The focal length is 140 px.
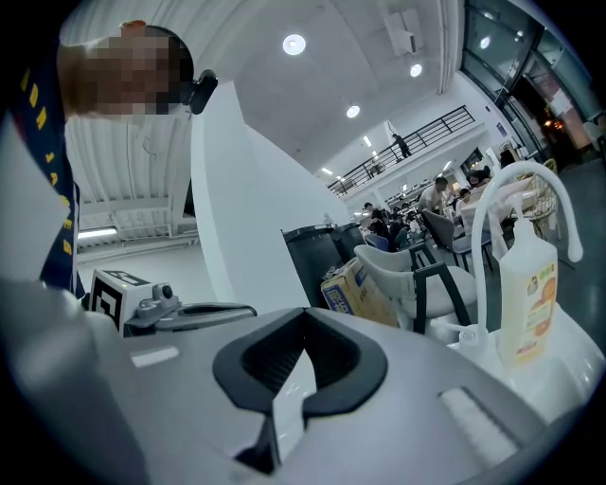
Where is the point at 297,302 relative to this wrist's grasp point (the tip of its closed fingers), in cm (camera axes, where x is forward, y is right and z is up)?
(36.0, -2.1, -16.9)

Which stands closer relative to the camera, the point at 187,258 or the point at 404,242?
the point at 187,258

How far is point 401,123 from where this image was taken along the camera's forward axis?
149.55 inches

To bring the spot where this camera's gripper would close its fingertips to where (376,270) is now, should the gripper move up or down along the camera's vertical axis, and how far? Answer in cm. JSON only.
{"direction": "down", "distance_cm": 9.0}

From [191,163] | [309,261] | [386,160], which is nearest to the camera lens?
[191,163]

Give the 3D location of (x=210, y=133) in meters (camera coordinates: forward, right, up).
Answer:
(0.440, -0.387, 0.428)

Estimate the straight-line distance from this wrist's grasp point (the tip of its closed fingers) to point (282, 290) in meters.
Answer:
0.361

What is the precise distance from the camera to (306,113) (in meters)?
3.405

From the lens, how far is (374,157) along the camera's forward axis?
4785mm

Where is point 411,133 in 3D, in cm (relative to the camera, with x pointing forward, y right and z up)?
(368.9, 374.7, 373.2)

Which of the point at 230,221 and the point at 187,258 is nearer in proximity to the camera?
the point at 230,221

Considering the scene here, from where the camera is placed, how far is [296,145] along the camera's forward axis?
4521 mm

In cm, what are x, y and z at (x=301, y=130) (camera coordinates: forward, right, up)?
(395.9, -13.6, 347.1)

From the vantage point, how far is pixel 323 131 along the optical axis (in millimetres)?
4207

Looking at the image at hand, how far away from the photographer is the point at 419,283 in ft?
1.389

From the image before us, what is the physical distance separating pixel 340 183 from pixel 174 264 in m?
6.143

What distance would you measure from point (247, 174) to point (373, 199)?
5.449 metres

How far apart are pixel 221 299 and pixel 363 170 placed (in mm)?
6099

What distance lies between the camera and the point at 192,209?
86.54 inches

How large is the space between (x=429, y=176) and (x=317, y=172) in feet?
13.822

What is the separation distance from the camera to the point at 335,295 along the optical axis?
689mm

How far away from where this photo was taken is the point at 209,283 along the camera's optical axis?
313.7cm

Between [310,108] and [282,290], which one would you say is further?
[310,108]

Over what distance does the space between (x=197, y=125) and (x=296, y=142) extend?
4.788 meters

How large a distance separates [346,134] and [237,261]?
6.003m

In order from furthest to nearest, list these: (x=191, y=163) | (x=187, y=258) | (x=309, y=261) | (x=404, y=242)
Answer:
1. (x=404, y=242)
2. (x=187, y=258)
3. (x=309, y=261)
4. (x=191, y=163)

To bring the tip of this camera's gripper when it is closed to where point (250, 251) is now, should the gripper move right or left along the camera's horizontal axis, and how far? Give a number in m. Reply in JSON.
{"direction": "left", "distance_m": 0.158}
